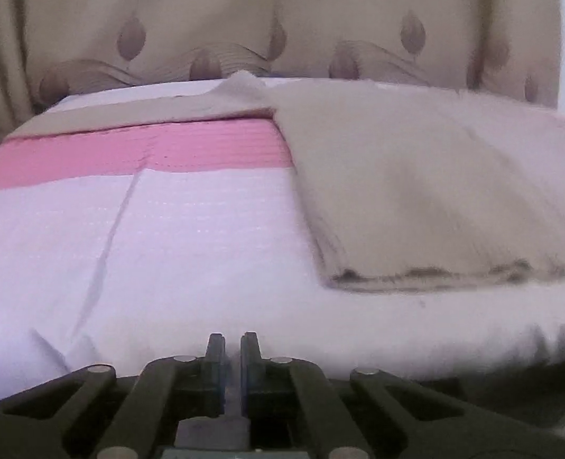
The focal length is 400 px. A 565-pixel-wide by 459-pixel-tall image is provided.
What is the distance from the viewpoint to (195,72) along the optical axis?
65.9 cm

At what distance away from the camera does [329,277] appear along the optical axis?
204 mm

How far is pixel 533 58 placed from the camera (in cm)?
66.3

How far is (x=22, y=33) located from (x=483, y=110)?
0.783 m

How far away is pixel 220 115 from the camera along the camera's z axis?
448 millimetres

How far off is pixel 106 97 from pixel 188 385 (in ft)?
2.058

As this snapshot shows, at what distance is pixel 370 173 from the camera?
1.037 feet

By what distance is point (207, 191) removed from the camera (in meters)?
0.288

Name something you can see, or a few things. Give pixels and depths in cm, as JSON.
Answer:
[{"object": "beige curtain", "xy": [187, 2], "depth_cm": 58.6}, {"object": "beige knit sweater", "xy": [425, 192], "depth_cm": 28.9}]

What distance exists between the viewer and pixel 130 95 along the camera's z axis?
22.85 inches

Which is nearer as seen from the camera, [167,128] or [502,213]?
[502,213]

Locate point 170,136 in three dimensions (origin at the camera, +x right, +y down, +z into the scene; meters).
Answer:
(-0.118, -0.101, 0.397)

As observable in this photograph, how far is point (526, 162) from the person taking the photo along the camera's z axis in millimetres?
376

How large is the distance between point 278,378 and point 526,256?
210 mm

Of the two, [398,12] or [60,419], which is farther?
[398,12]

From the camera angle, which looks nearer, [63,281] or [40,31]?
[63,281]

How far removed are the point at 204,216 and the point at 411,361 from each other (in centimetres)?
16.0

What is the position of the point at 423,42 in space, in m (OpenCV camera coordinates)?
(0.279, -0.360, 0.659)
